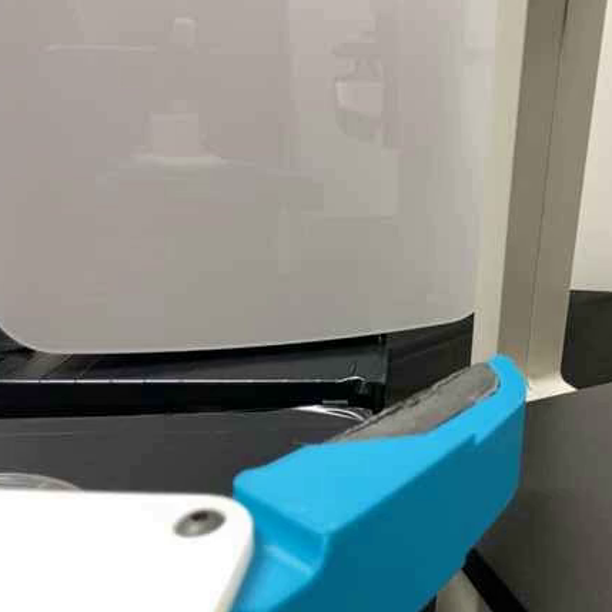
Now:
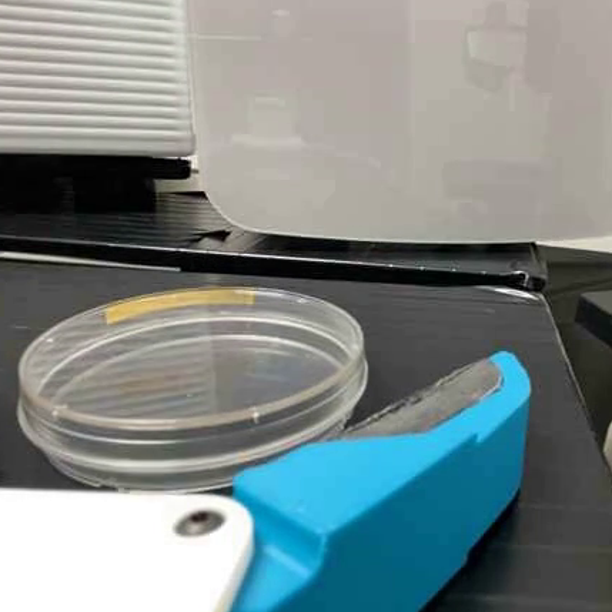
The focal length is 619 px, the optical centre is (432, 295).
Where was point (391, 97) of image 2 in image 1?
[200, 201]
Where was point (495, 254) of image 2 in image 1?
[336, 350]
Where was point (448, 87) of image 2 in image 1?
[263, 186]
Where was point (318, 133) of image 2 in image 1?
[118, 245]
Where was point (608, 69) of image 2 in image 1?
[429, 159]
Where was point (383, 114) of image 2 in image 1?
[192, 219]
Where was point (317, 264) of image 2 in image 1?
[131, 386]
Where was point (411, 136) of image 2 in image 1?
[228, 238]
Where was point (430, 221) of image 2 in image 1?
[262, 322]
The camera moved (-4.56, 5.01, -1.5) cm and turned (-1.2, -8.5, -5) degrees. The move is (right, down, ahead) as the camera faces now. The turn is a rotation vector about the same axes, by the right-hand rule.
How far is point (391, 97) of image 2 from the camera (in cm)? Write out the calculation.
In image 1: (200, 201)
Lens distortion: small
Without the rotation = (200, 201) rotated by (1.2, 8.5, 5) degrees = (308, 177)
Shift in x = 308 - 391 = -83 px
Pixels from centre = 308 - 432 = -124 px
Depth = (focal length · move right - pixels from centre · move ahead) / shift = (619 · (-4.56) - (-124) · (-1.5)) / (-83) = (-2822.64 - 186) / (-83) = -3008.64 / (-83) = 36.2 cm
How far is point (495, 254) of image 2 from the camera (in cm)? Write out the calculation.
In image 1: (336, 350)
Lens distortion: small
Without the rotation = (336, 350) rotated by (1.2, 8.5, 5) degrees = (425, 332)
Shift in y = 332 - 254 = 78 px
Pixels from centre = 332 - 295 = 37 px
Depth = (focal length · move down - pixels from centre · move ahead) / shift = (619 · 5.01 - 37 · (-1.5)) / 78 = (3101.19 - (-55.5)) / 78 = 3156.69 / 78 = 40.5 cm
